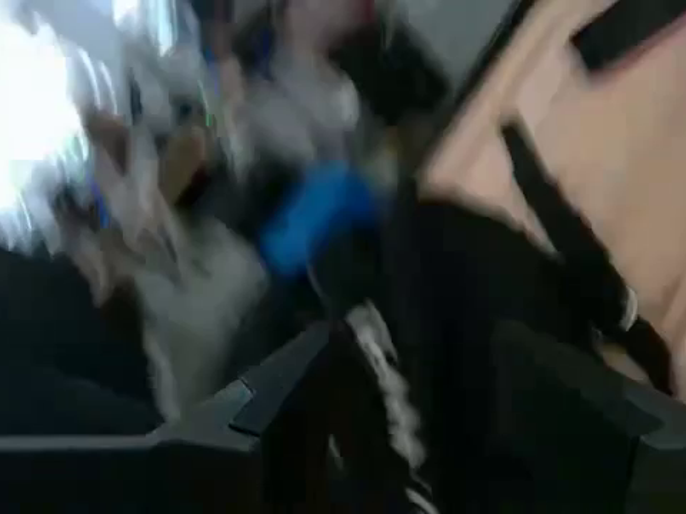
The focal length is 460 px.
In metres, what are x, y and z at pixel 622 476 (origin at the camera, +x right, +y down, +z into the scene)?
(0.037, 0.029, 0.059)

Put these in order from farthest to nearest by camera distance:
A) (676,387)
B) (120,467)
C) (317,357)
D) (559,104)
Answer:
1. (559,104)
2. (676,387)
3. (317,357)
4. (120,467)

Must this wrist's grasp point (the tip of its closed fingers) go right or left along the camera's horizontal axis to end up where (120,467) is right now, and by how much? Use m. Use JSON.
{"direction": "left", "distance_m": 0.035}

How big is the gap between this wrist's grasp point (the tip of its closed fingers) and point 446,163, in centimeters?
45.1

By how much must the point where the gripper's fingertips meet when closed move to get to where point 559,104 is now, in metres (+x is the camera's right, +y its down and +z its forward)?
(0.193, -0.169, 0.328)

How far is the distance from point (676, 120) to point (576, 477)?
0.362 metres

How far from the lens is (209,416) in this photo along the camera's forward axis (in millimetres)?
63

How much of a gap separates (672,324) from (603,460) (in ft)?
0.816

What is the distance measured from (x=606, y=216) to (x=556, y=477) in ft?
1.005

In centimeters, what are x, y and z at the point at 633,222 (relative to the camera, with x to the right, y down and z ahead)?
(20.5, -2.5, 31.0)

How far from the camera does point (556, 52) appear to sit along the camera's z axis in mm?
482

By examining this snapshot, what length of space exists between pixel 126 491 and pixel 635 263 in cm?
33.3

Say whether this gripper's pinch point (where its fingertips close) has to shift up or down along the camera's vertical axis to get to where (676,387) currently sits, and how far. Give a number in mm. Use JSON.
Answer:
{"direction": "down", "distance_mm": 52}

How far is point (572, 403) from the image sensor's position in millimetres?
70

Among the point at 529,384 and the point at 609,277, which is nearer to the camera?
the point at 529,384

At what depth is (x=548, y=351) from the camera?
0.272 ft

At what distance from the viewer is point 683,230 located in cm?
28.0

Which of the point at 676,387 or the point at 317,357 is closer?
the point at 317,357

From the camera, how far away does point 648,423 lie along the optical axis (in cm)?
5.8

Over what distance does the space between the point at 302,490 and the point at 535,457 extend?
0.043m

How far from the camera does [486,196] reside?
442 mm

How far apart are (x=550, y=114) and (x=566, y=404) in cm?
43.5

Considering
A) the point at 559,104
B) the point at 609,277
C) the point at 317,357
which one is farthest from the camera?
the point at 559,104

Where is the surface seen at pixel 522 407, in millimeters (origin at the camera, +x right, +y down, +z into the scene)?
(35, 29, 88)

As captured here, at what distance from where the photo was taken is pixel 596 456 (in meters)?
0.064

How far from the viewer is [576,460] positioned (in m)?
0.069

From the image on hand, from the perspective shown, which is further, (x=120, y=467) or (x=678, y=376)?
(x=678, y=376)
